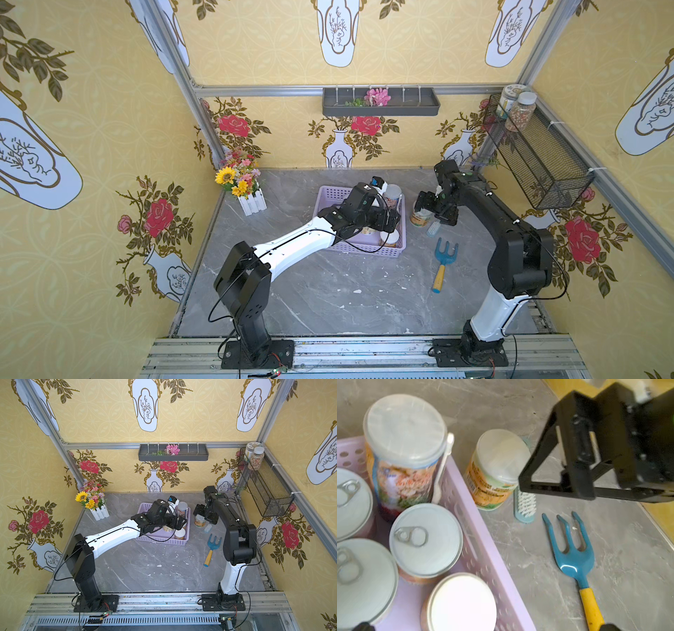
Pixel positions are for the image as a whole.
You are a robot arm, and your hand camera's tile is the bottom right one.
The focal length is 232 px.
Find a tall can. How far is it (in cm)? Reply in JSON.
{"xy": [402, 455], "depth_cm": 17.9}
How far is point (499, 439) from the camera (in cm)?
30.0
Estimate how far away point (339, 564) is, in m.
0.207
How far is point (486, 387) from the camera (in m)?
0.468
